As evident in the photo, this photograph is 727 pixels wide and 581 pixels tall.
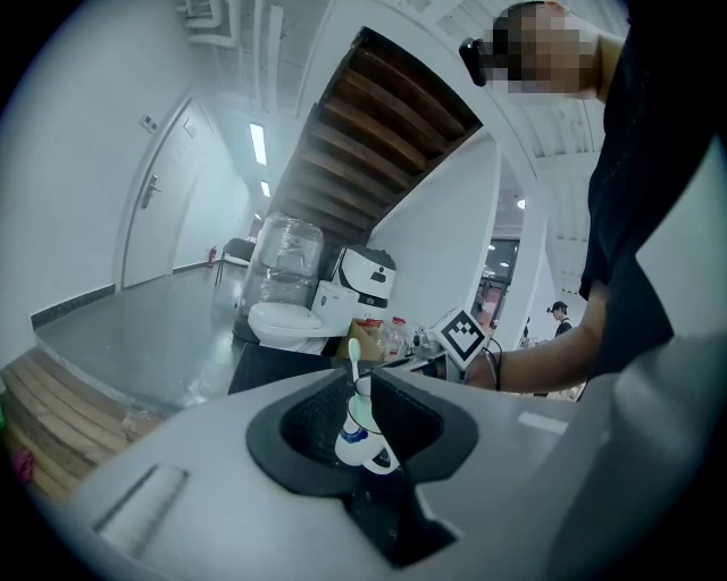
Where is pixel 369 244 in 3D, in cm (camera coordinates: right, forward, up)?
(11.9, 259.8, 68.9)

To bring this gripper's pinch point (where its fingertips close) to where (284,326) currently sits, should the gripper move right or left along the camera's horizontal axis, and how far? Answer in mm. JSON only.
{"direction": "left", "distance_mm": 470}

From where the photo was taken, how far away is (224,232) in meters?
3.276

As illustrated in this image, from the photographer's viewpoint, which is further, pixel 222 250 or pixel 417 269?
pixel 222 250

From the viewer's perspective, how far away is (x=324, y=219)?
2315 millimetres

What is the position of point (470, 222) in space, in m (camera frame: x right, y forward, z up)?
(0.883, 1.206, 0.537)

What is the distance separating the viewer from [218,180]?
218.1cm

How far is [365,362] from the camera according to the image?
0.561m

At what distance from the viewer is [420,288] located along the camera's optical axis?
1.519 meters

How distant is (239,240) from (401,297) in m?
2.412

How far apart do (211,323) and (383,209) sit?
93.33 inches

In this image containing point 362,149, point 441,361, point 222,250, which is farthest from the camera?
point 222,250

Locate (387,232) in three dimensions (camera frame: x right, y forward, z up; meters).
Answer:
(0.351, 2.242, 0.773)

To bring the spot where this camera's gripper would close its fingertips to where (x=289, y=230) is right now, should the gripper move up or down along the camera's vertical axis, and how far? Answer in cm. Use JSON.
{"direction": "up", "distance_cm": 52.0}

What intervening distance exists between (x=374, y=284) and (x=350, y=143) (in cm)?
143.1

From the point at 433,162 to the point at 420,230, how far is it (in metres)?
0.761

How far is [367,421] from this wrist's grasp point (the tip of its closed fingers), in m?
0.131

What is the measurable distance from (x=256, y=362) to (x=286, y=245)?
1.130 meters

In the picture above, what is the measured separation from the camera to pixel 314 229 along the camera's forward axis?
1.398 m

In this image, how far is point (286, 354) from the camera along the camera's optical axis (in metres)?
0.426

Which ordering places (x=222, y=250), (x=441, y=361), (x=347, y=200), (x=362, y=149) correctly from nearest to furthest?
(x=441, y=361) < (x=362, y=149) < (x=347, y=200) < (x=222, y=250)

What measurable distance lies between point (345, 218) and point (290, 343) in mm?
1819

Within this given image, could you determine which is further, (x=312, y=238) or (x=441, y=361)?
(x=312, y=238)

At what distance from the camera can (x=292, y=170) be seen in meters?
1.647

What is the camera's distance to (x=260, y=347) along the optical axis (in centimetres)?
40.3

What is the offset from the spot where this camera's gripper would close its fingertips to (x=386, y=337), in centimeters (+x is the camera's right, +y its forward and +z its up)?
(18.1, 116.0, -31.9)

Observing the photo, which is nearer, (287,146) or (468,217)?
(468,217)
